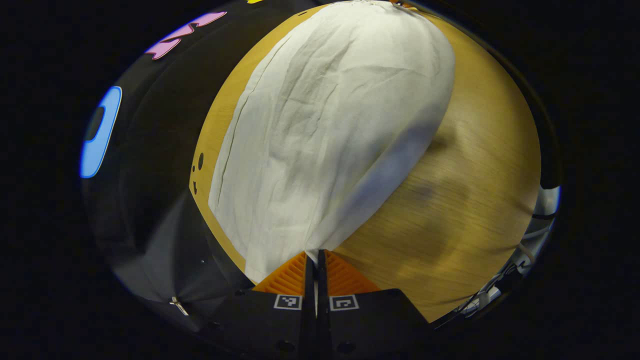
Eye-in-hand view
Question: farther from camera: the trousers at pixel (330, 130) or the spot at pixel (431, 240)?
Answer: the trousers at pixel (330, 130)

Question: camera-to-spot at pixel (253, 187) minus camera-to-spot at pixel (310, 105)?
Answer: ~4.5 centimeters

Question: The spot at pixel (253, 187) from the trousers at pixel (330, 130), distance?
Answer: ~12.3 centimeters

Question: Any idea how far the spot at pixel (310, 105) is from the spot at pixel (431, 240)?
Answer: ~17.3 centimeters

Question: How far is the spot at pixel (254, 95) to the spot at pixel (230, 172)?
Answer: ~15.3 centimeters

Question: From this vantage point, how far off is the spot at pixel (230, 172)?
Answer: ~22.9 centimeters

